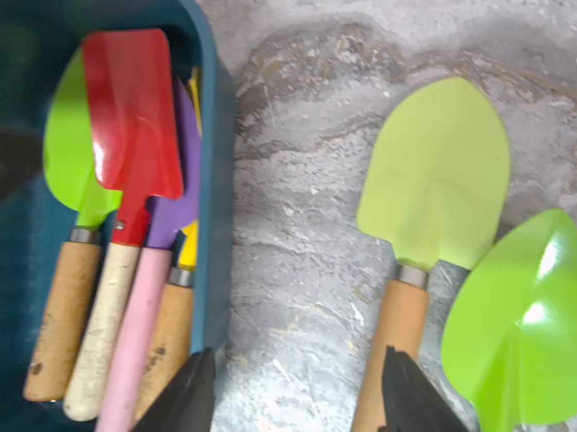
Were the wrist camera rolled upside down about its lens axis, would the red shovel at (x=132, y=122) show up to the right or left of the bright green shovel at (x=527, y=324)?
Right.

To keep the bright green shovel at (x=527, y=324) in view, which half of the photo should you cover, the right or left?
Left.

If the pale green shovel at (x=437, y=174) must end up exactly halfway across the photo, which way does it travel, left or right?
Left.

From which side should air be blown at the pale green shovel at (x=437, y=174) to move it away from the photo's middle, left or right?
Left.

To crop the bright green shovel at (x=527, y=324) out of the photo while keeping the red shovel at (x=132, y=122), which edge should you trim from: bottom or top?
Bottom.

